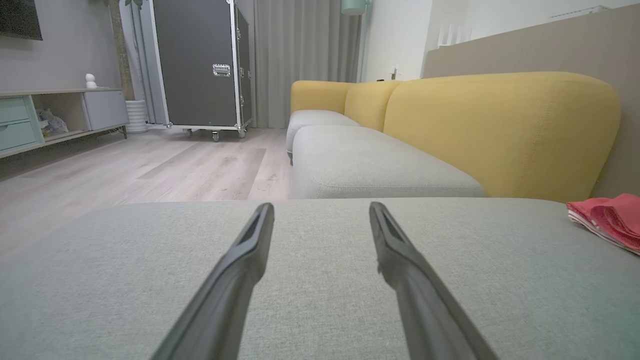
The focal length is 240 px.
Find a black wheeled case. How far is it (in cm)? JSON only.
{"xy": [200, 64], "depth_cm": 220.6}
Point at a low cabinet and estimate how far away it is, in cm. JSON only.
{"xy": [54, 118], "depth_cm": 178.3}
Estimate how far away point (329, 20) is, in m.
3.132
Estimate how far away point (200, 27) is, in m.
2.094
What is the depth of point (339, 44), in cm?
324.6
